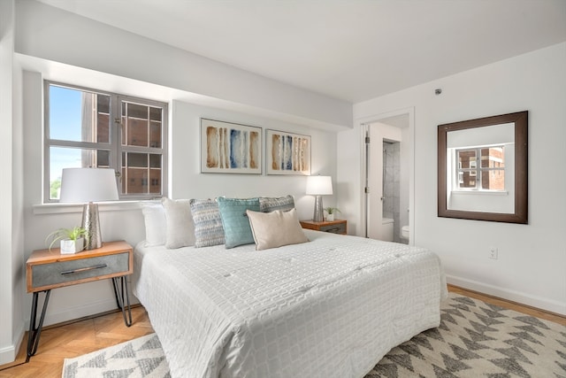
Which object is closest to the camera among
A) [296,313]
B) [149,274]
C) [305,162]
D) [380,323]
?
[296,313]

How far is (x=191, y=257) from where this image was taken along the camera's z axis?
1950 millimetres

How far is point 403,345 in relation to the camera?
1.89 metres

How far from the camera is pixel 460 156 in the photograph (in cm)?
312

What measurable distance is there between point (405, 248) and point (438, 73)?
220 centimetres

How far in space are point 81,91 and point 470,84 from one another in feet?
13.2

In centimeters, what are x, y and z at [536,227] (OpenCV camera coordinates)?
(245, 37, 259)

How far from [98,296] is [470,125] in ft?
13.7

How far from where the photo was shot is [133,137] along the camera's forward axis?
2695mm

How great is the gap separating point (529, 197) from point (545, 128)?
67 centimetres

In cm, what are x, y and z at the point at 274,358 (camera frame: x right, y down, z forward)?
(-3, 69, 109)

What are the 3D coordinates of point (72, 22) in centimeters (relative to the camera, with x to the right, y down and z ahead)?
(-160, -126, 202)

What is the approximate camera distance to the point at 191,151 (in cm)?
293

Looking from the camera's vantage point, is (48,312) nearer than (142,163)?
Yes

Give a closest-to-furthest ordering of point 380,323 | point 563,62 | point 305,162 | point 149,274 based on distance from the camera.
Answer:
1. point 380,323
2. point 149,274
3. point 563,62
4. point 305,162

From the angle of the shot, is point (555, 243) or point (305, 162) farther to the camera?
point (305, 162)

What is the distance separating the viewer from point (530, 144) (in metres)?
2.62

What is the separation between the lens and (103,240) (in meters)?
2.43

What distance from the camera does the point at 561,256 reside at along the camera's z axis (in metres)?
2.46

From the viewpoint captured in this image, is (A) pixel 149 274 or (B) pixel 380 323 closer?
(B) pixel 380 323

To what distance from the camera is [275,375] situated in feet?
3.53

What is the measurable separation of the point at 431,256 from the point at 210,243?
180 centimetres

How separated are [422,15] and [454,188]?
78.3 inches
